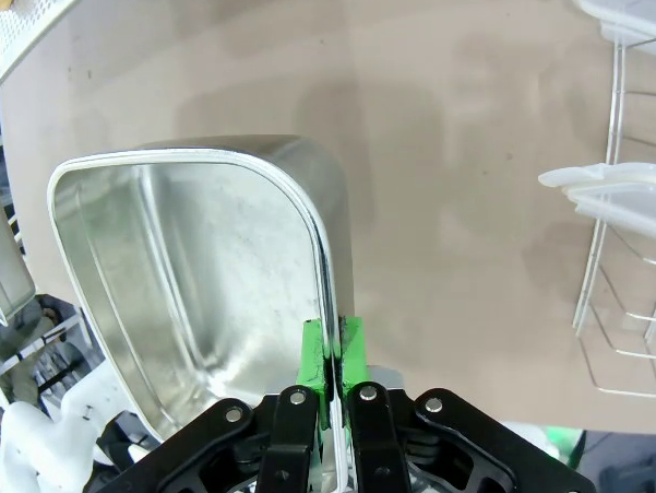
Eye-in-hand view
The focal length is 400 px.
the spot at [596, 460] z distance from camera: 1311 millimetres
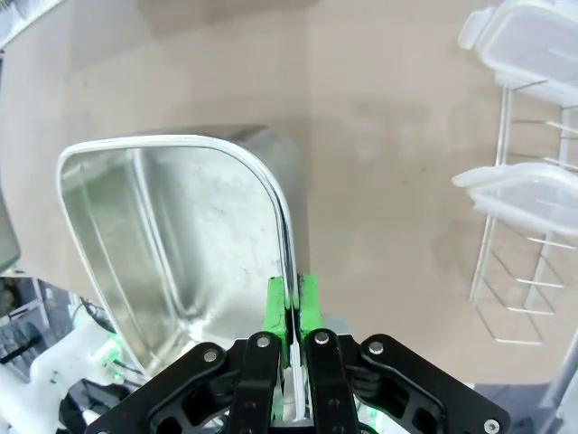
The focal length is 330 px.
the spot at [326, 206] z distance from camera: 394 millimetres
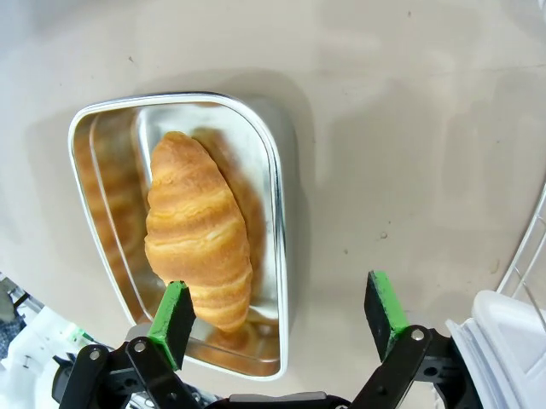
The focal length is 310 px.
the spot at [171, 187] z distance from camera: 166 millimetres
